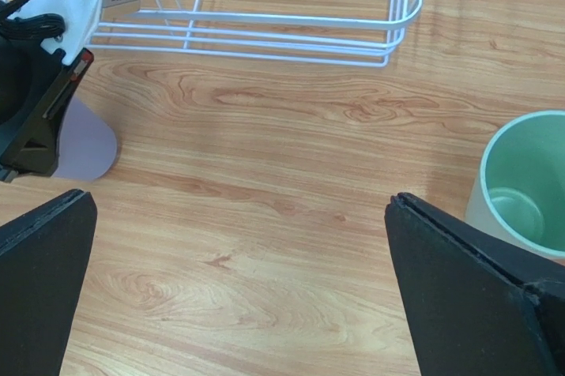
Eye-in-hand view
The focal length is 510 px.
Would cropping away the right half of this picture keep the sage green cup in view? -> no
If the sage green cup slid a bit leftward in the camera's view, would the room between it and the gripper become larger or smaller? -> smaller
